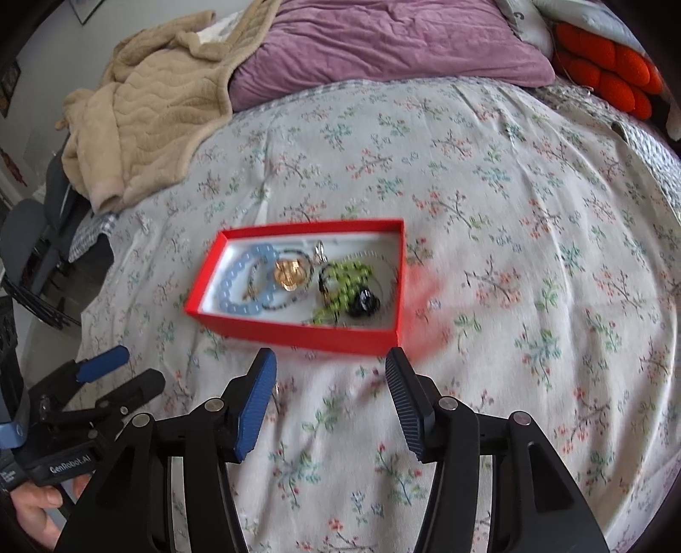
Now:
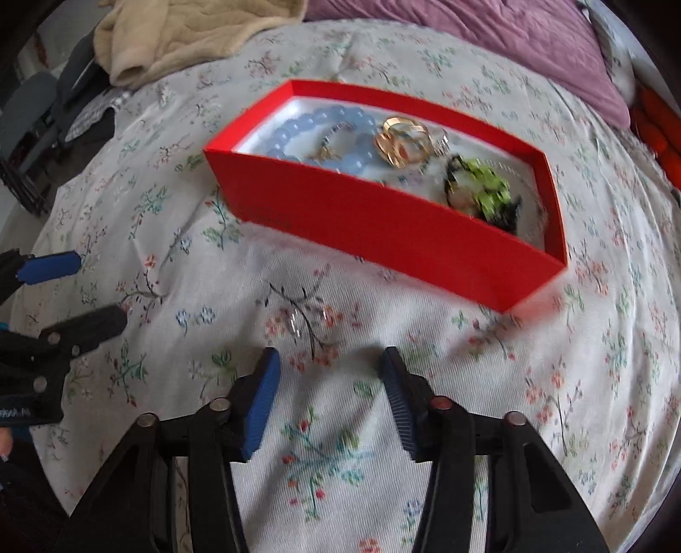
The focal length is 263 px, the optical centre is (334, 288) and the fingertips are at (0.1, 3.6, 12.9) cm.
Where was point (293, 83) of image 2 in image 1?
[224, 233]
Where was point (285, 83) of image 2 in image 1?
[218, 237]
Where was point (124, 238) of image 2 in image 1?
[156, 361]
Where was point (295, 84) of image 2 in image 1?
[226, 233]
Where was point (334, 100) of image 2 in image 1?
[253, 238]
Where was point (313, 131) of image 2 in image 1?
[244, 270]
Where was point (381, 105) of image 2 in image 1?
[281, 233]
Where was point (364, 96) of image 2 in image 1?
[270, 230]
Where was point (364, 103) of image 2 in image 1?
[271, 235]
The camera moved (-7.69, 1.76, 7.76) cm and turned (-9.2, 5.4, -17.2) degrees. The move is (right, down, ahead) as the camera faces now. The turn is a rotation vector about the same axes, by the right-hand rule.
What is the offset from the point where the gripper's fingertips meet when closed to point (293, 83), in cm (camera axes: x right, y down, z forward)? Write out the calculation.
Same point in image 1: (224, 233)
Lens distortion: large, but it mostly cancels out here
Corrected for the turn = (224, 233) rotated by (9.2, -5.4, 17.2) degrees = (217, 146)
Shift in x = 217 − 293 = -76 px
Pixels from centre = 217 − 334 = -117 px
Depth = (focal length × move right − pixels from centre × move ahead) ÷ shift = (263 × (-7.69) − (-117) × 7.76) ÷ (-76) = (-2022.47 − (-907.92)) ÷ (-76) = -1114.55 ÷ (-76) = 14.7 cm
Right of the camera ≈ -2.9 cm
Down from the camera ≈ -15.0 cm
From the fingertips = (right, down, depth) − fingertips = (-2.9, -15.0, 14.7) − (0.1, 3.6, 12.9) = (-3.0, -18.6, 1.8) cm
Between the fingers? no
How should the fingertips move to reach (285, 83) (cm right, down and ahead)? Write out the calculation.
Same point in image 1: (218, 237)
Lens distortion: large, but it mostly cancels out here
Corrected for the turn = (218, 237) rotated by (9.2, -5.4, 17.2) degrees = (209, 148)
Shift in x = 209 − 285 = -76 px
Pixels from centre = 209 − 334 = -125 px
Depth = (focal length × move right − pixels from centre × move ahead) ÷ shift = (263 × (-7.69) − (-125) × 7.76) ÷ (-76) = (-2022.47 − (-970)) ÷ (-76) = -1052.47 ÷ (-76) = 13.8 cm
Right of the camera ≈ -3.3 cm
Down from the camera ≈ -14.1 cm
From the fingertips = (right, down, depth) − fingertips = (-3.3, -14.1, 13.8) − (0.1, 3.6, 12.9) = (-3.4, -17.7, 0.9) cm
Between the fingers? no
